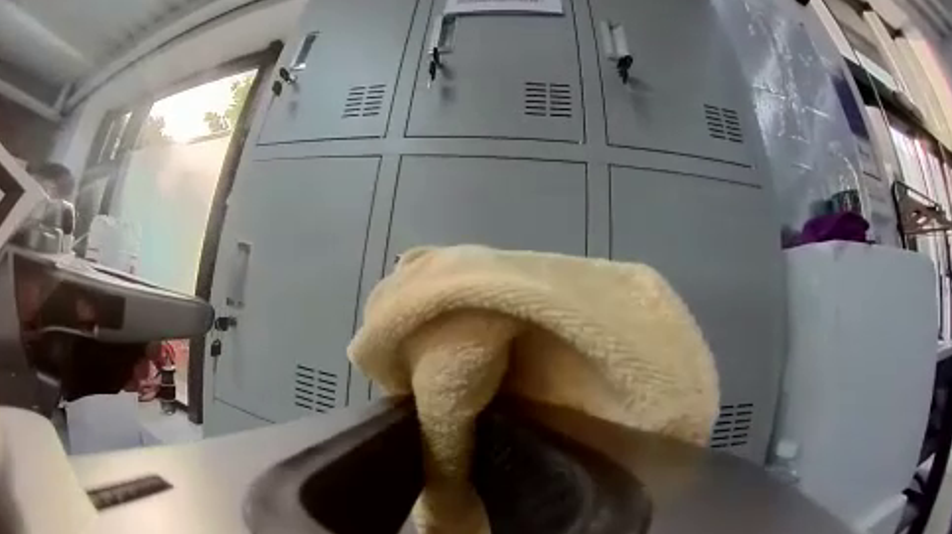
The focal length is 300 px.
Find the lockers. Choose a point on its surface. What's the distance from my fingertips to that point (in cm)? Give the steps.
Where the fingertips would meet: at (438, 379), depth ≈ 10.7 cm
Lockers: at (479, 221), depth ≈ 37.9 cm
Forward = object depth - fingertip depth = 37.9 - 10.7 = 27.2 cm
Right of the fingertips ≈ 3.7 cm
Down from the fingertips ≈ -7.6 cm
Total distance = √(forward² + right² + down²) = √(27.2² + 3.7² + (-7.6)²) = 28.5 cm
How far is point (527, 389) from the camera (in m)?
0.098
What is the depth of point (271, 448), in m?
0.058
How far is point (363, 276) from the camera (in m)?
0.385
